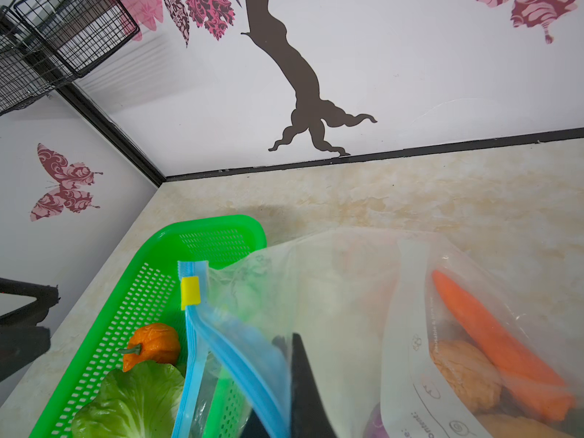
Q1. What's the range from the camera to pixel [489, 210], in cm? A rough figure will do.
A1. Its depth is about 34 cm.

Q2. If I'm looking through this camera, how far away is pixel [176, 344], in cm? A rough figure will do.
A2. Around 38 cm.

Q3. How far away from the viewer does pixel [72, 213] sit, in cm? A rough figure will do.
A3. Depth: 63 cm.

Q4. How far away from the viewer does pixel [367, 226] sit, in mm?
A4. Estimated at 392 mm.

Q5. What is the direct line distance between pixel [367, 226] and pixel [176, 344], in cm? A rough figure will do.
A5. About 34 cm apart.

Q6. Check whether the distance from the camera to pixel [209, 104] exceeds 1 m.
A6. no

